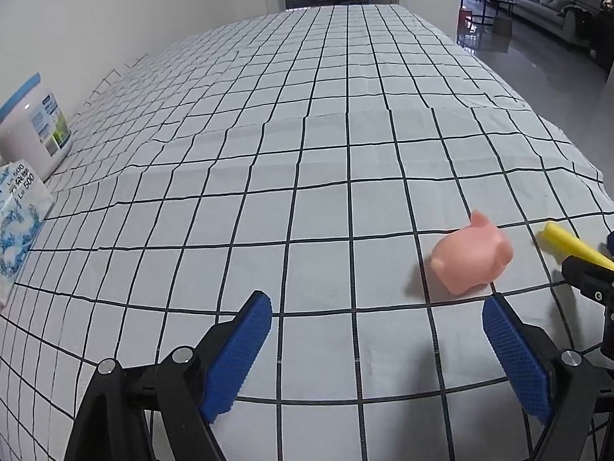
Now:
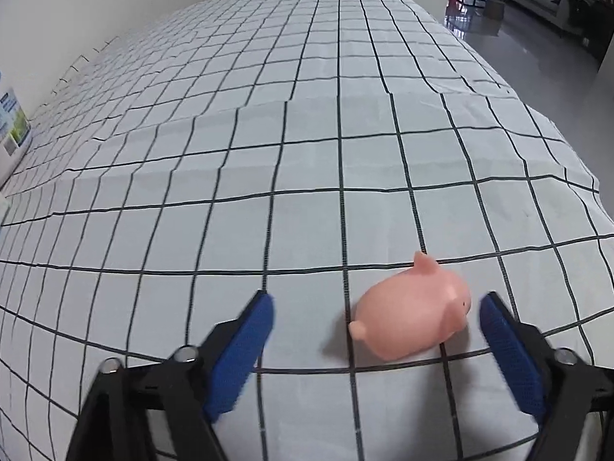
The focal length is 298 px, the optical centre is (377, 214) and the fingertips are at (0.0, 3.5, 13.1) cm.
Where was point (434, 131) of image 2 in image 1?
[468, 136]
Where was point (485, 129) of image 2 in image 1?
[508, 134]
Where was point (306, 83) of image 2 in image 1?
[357, 98]
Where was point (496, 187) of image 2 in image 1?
[521, 176]
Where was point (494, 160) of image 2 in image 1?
[517, 157]
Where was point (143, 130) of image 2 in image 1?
[208, 134]
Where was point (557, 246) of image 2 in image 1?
[570, 219]
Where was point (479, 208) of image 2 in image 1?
[509, 191]
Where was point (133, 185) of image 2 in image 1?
[209, 179]
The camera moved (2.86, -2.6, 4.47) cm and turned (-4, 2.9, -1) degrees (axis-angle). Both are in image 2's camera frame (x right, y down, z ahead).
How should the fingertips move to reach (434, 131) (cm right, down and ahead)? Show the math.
Match in image 1: (468, 136)
Lens distortion: too large to triangulate
Depth by eye ≈ 19.5 cm
Right of the camera ≈ 3.8 cm
Down from the camera ≈ -5.7 cm
Offset = (right, down, depth) − fingertips = (3.8, -5.7, 19.5) − (0.0, 3.5, 13.1) = (3.8, -9.2, 6.4) cm
Between the fingers? no
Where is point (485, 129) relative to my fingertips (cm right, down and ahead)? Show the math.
Match in image 1: (508, 134)
Lens distortion: too large to triangulate
Depth by eye ≈ 19.7 cm
Right of the camera ≈ 7.7 cm
Down from the camera ≈ -6.0 cm
Offset = (right, down, depth) − fingertips = (7.7, -6.0, 19.7) − (0.0, 3.5, 13.1) = (7.7, -9.5, 6.6) cm
Between the fingers? no
